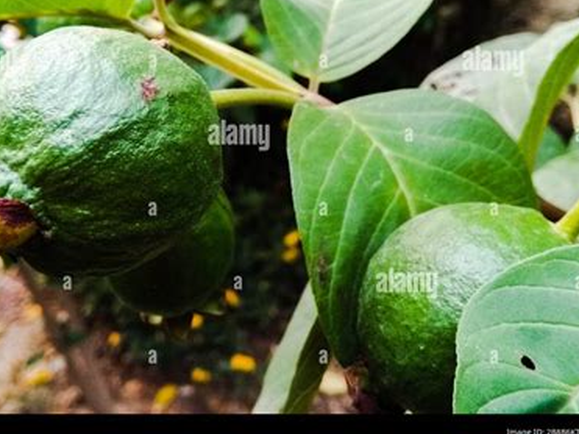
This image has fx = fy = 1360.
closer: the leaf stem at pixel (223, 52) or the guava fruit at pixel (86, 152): The guava fruit
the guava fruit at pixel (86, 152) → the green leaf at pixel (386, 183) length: 8.3 centimeters
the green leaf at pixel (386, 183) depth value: 32.7 centimeters
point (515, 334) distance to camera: 27.9 centimeters
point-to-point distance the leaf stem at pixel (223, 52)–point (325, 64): 3.9 centimeters
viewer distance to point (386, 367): 29.5 centimeters
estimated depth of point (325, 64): 37.7 centimeters
